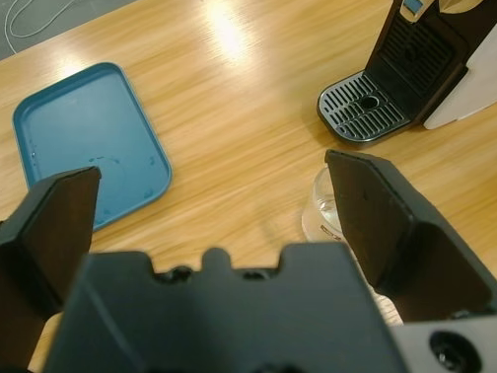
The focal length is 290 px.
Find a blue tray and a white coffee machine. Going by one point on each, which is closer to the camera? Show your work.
Blue tray: pixel (85, 121), depth ~ 40.3 cm
White coffee machine: pixel (447, 57), depth ~ 24.4 cm
Comparison: 24.4 < 40.3
Answer: white coffee machine
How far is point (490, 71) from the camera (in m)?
0.251
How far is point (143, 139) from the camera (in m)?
0.379
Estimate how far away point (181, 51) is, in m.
0.431
